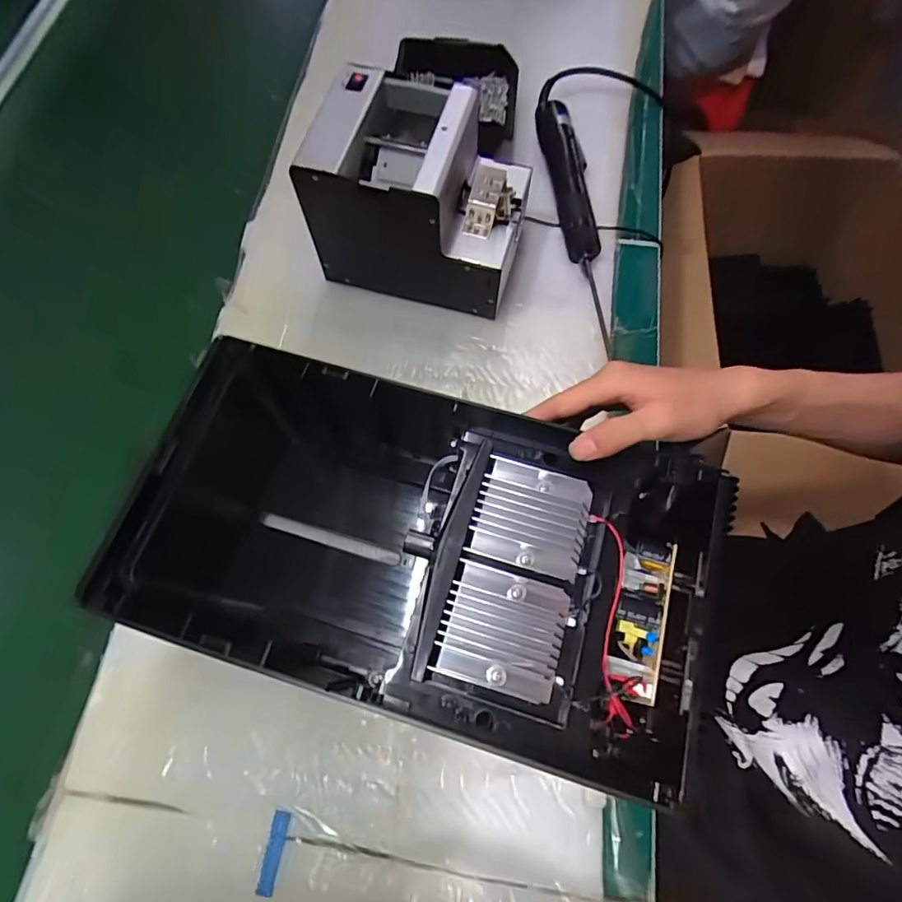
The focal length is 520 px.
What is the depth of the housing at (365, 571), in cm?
38.0
